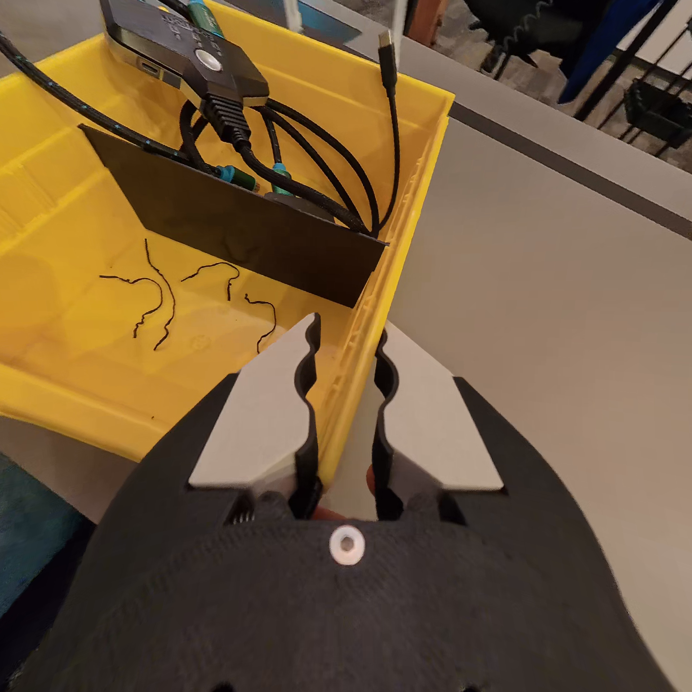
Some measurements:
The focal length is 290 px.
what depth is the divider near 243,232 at 19.2 centimetres.
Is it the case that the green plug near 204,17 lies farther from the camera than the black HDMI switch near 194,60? Yes.
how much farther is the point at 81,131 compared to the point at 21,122 2.3 centimetres.
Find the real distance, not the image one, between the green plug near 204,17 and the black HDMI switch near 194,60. 6.3 centimetres.
